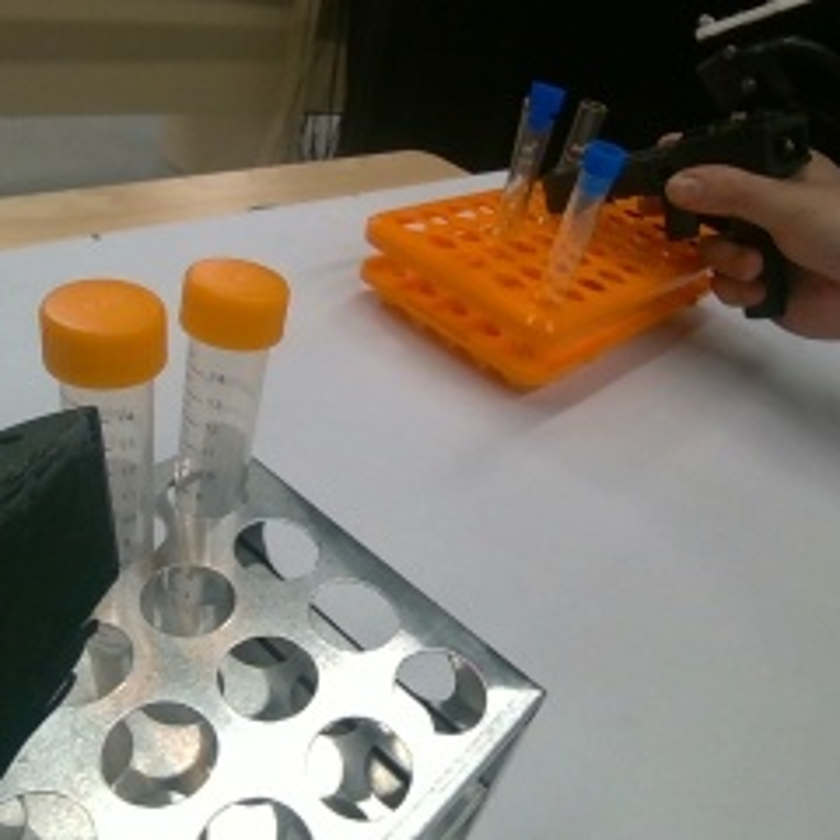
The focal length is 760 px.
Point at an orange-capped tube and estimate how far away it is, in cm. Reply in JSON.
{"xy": [232, 306], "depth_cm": 14.5}
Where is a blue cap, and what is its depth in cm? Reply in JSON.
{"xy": [603, 155], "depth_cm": 31.1}
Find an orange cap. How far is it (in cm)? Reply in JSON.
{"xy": [103, 323], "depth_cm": 12.8}
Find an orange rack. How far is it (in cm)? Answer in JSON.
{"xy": [453, 274], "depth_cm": 37.5}
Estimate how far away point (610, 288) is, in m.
0.397
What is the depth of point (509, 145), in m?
1.397
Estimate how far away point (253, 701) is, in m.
0.143
